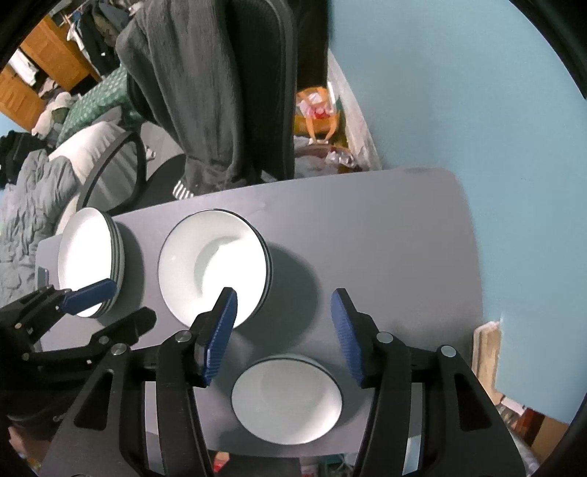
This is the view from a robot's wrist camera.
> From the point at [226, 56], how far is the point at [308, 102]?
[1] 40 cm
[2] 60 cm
2
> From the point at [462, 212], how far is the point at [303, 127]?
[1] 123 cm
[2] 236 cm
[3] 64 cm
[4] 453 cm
3
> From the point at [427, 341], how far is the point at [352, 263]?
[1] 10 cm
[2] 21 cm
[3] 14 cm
3
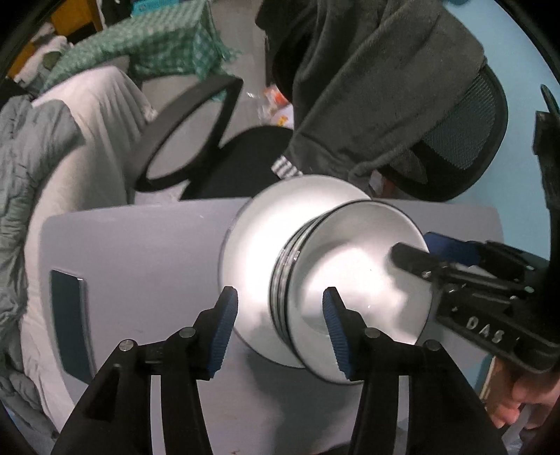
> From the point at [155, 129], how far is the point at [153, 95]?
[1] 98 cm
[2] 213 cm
1
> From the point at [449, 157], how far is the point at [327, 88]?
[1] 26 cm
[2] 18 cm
1
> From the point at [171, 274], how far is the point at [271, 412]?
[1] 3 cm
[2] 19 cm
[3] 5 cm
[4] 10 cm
2
